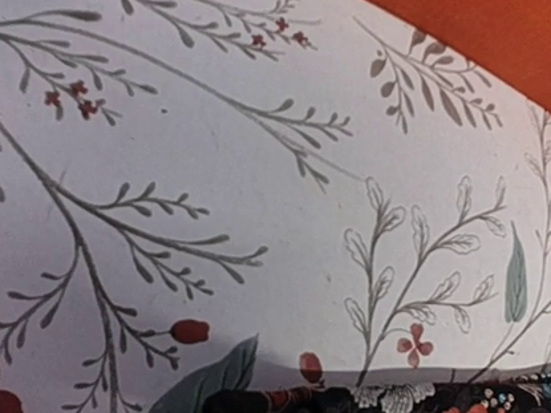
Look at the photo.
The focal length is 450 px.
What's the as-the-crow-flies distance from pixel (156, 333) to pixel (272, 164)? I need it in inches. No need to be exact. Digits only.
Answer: 2
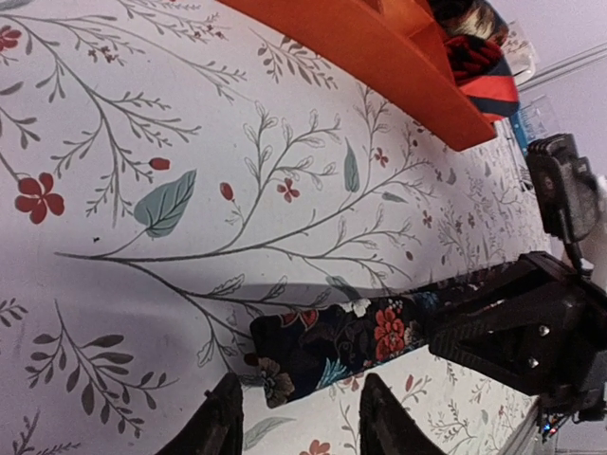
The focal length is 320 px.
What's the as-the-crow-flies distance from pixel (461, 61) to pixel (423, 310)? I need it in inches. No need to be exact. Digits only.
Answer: 9
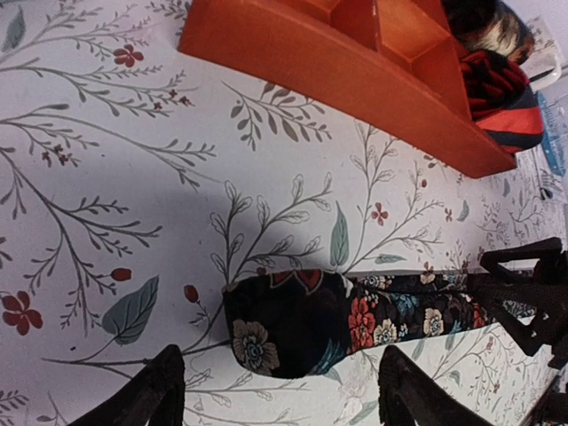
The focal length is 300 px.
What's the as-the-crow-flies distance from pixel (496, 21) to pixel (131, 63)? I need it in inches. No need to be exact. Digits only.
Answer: 10
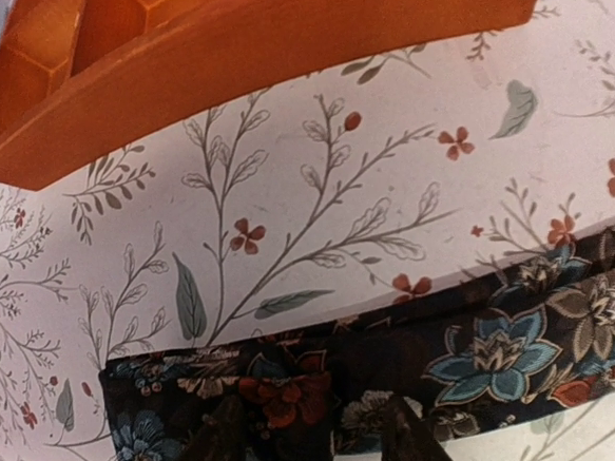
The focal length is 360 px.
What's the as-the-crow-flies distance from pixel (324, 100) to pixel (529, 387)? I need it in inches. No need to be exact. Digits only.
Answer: 5
